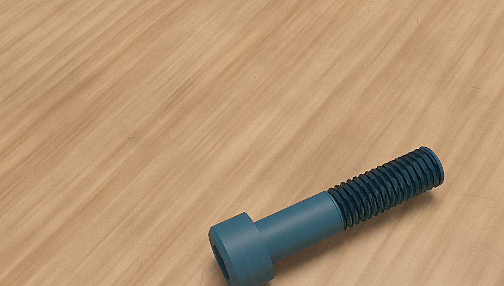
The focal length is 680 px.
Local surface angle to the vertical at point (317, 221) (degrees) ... 51
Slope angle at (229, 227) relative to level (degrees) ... 17
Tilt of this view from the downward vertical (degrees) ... 42
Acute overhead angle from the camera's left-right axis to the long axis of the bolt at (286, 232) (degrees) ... 26
